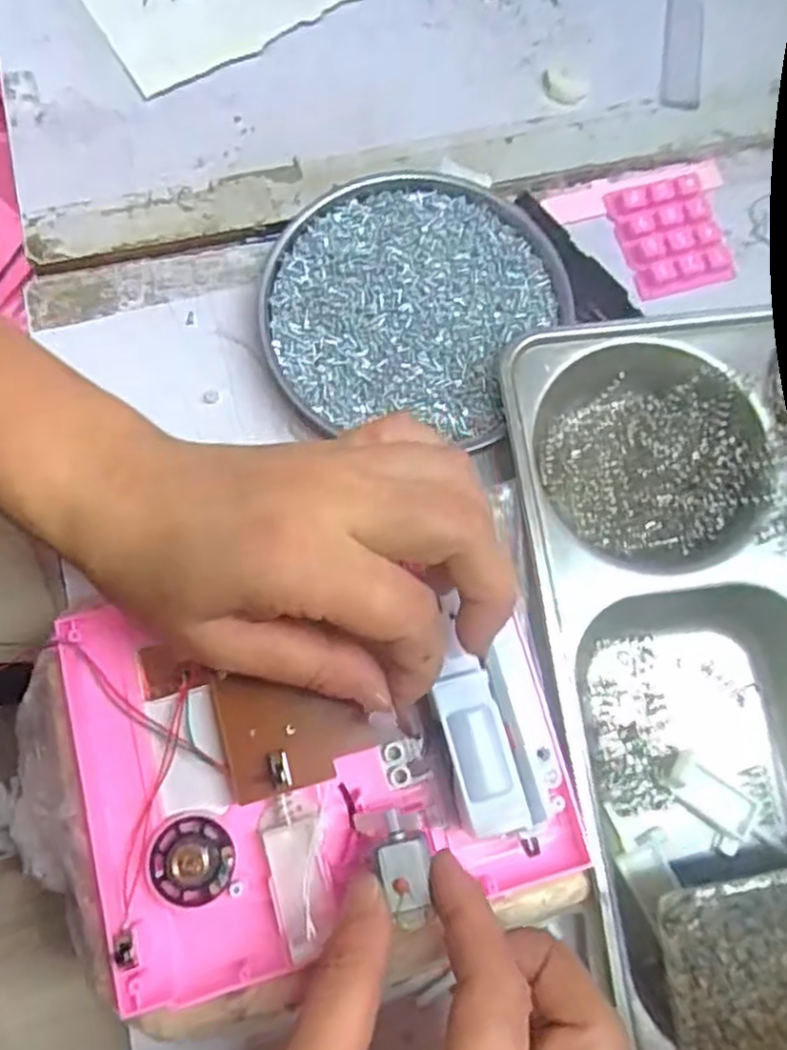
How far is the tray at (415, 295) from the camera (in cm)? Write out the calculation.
Opposite edges: (257, 311), (576, 311)
Physical span ~ 14.4 cm
Apparent span = 576 - 257 = 319 px
Focal length ~ 720 px
Distance from the camera = focal length * physical span / apparent span = 720 * 14.4 / 319 = 32.5 cm
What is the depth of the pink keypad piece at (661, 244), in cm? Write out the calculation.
Opposite edges: (648, 181), (691, 291)
Physical span ~ 5.7 cm
Apparent span = sqrt((691 - 648)**2 + (291 - 181)**2) = 118 px
Distance from the camera = focal length * physical span / apparent span = 720 * 5.7 / 118 = 34.8 cm
